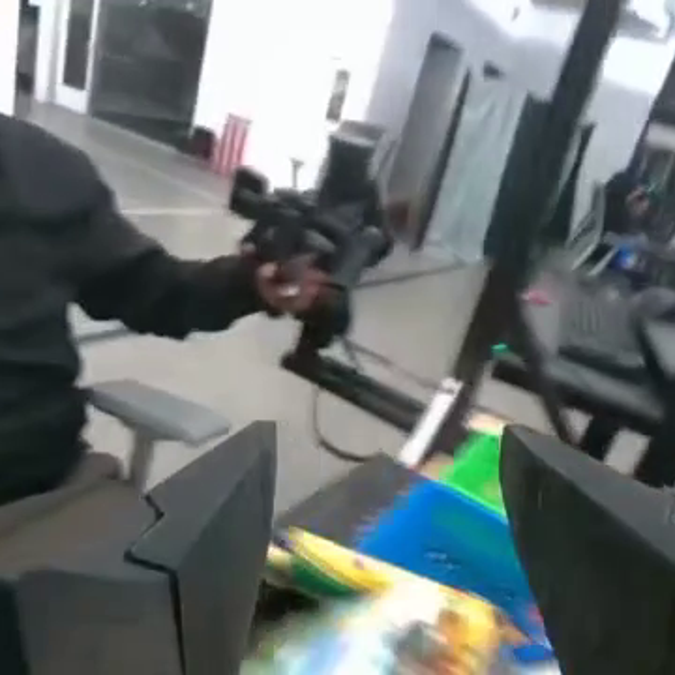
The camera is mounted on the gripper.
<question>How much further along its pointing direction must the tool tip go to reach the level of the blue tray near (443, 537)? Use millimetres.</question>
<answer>roughly 241 millimetres</answer>
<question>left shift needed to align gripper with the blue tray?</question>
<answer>no</answer>
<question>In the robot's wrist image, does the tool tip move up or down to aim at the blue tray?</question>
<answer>down</answer>
